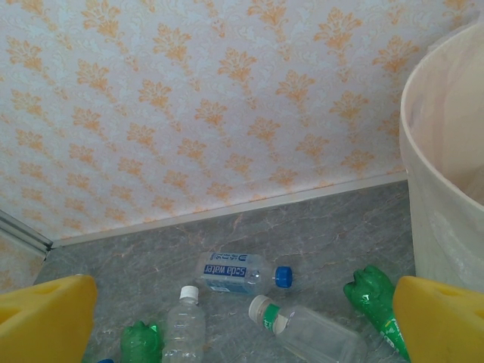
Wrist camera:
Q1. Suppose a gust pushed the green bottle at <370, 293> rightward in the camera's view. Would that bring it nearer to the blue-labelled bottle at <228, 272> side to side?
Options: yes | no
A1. no

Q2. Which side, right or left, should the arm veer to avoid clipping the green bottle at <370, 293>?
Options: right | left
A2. left

